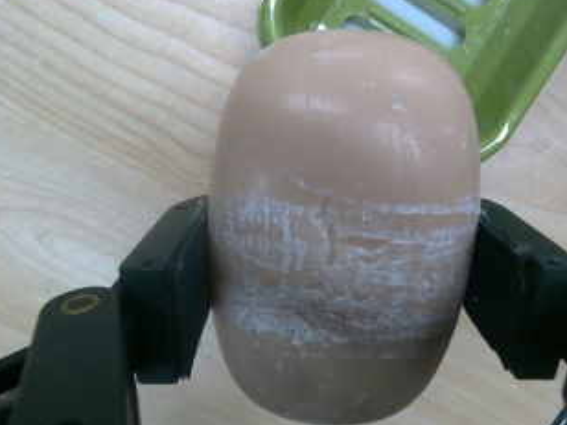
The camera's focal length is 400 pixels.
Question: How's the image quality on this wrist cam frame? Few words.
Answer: Evenly lit, slightly soft.

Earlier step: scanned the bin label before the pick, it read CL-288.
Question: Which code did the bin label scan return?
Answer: The bin label read CL-288.

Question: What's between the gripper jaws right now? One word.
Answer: Soap

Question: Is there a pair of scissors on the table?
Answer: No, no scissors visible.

Question: Give me the direct distance from the spot at pixel (345, 300) to the soap bar seen at (345, 219).
Answer: Going straight from the spot at pixel (345, 300) to the soap bar seen at (345, 219) covers 1.6cm.

